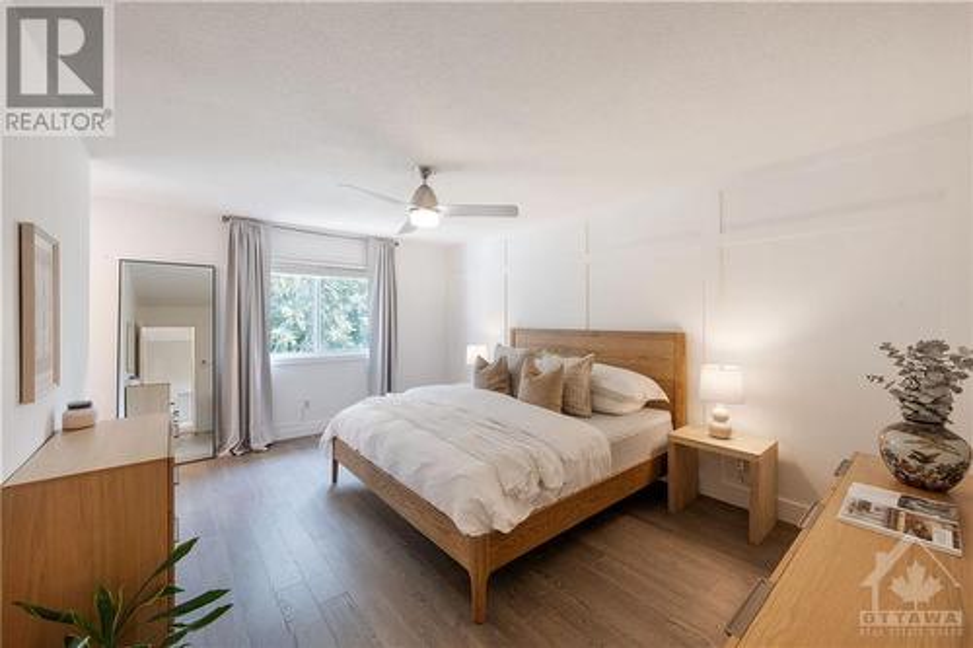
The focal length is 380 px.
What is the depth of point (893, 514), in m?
1.197
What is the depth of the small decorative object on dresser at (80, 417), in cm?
184.4
